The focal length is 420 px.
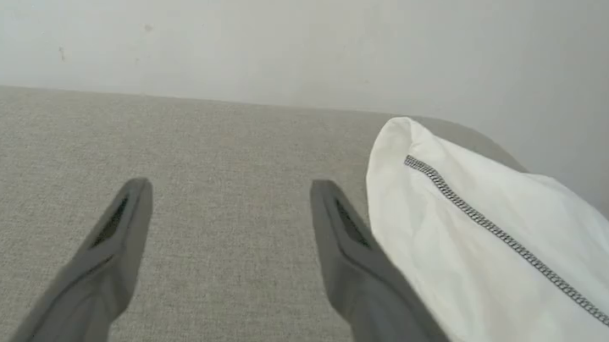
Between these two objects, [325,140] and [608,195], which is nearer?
[325,140]

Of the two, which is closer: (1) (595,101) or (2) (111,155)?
(2) (111,155)

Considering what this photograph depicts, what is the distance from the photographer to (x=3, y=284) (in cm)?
20.6

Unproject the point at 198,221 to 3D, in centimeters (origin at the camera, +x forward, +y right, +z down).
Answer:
(27.6, -7.1, 3.4)

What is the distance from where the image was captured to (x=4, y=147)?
0.970 feet

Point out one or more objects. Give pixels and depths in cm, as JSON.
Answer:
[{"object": "garment", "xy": [506, 273], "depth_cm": 25.8}]

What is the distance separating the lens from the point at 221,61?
56.9 centimetres

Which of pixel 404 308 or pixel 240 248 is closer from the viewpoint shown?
pixel 404 308

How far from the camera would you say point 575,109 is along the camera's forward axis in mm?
695

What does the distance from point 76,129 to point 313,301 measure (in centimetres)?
24.7

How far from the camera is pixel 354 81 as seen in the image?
0.62 metres

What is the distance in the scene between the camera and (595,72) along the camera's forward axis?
0.66 meters

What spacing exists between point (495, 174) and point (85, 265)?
0.31 m

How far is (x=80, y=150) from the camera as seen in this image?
31.0 cm

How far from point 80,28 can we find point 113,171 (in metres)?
0.33

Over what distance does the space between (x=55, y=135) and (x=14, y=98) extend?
0.10 metres

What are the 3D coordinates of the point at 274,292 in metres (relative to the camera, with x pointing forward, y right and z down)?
(0.248, -0.019, 0.070)

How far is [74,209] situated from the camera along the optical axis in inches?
10.12
